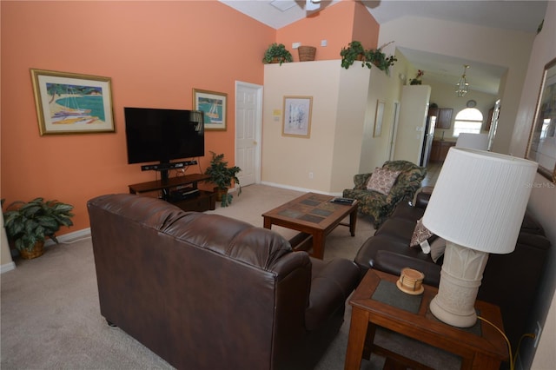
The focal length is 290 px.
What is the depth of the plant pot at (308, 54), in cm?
541.4
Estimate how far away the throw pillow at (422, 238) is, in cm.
211.8
